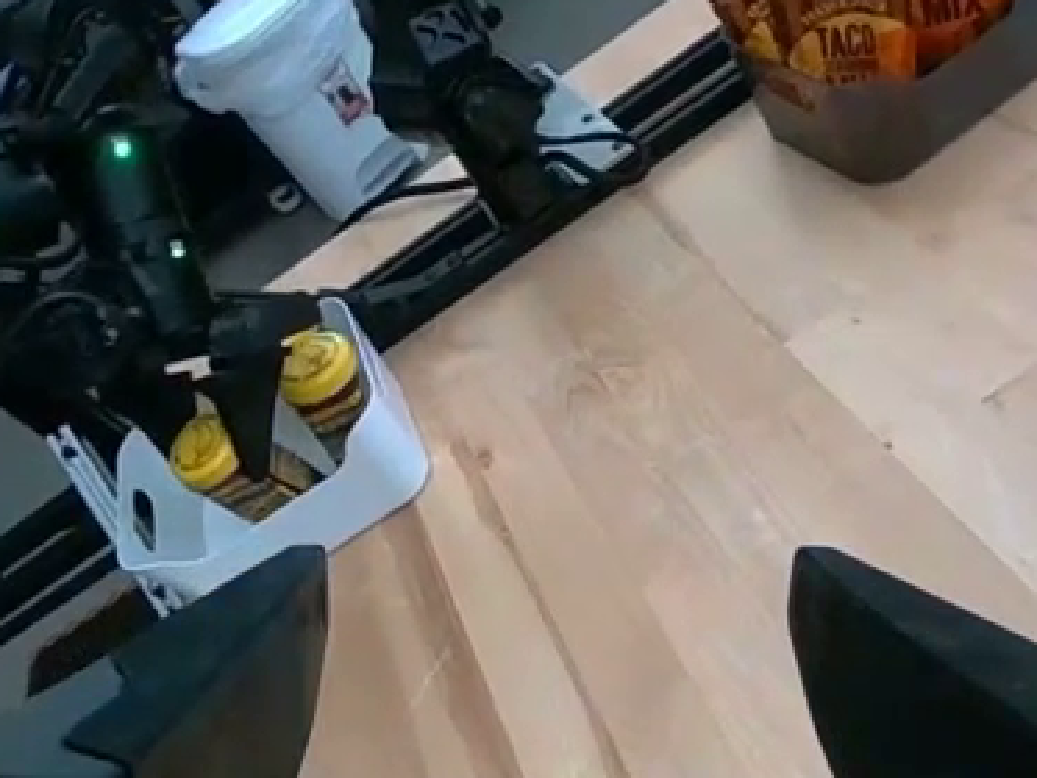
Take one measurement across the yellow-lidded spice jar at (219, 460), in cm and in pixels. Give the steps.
Actual size: about 7.7 cm
Edge pixels: (175, 438), (292, 497)
Size in the image = sqrt((292 - 175)^2 + (497 - 438)^2) = 131 px
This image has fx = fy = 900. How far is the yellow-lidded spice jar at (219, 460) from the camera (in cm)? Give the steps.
Depth = focal length * actual size / size in the image = 900 * 7.7 / 131 = 52.9 cm
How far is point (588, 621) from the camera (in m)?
0.467
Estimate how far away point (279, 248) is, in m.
2.599
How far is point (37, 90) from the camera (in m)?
0.453
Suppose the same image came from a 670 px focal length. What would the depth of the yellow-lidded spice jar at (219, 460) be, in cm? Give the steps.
Depth = focal length * actual size / size in the image = 670 * 7.7 / 131 = 39.4 cm
